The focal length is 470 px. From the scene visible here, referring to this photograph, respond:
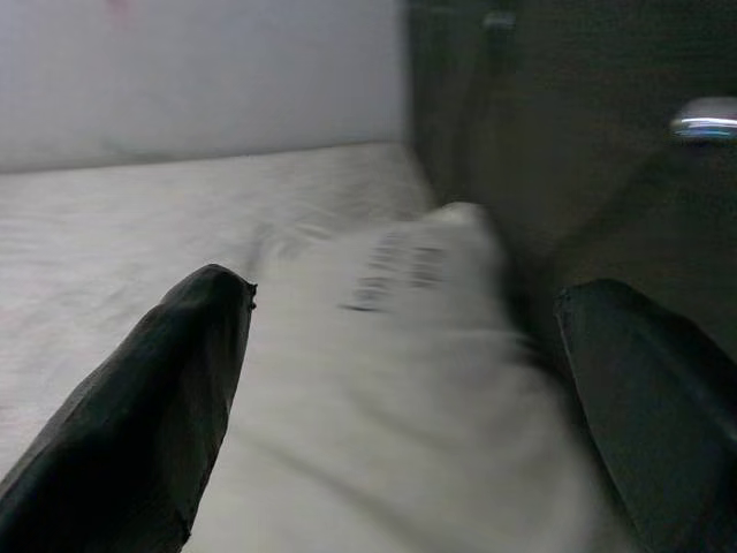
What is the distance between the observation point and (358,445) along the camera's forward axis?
26.6cm

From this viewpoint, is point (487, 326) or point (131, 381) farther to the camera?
point (487, 326)

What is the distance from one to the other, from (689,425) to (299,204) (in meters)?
0.942

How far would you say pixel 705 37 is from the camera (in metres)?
0.192

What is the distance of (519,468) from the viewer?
25.7cm

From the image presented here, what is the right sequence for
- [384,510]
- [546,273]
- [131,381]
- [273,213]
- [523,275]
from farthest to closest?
[273,213] → [523,275] → [546,273] → [384,510] → [131,381]

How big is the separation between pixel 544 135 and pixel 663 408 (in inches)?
12.57

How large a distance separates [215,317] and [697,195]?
21.0 centimetres

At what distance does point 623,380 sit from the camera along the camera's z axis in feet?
0.258

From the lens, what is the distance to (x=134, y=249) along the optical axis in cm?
86.7

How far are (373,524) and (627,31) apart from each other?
0.281m

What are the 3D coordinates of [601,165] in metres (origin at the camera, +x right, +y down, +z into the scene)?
(0.137, -0.062, 0.273)

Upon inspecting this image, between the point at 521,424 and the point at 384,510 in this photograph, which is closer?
the point at 384,510

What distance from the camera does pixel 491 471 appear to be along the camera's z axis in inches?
9.93

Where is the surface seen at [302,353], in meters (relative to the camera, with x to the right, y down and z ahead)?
(-0.049, 0.060, 0.344)

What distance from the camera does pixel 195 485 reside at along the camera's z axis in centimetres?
7.4

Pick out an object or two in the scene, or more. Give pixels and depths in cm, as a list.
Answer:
- pillow [392,347]: 33.3 cm

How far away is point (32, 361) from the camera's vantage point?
61.7cm
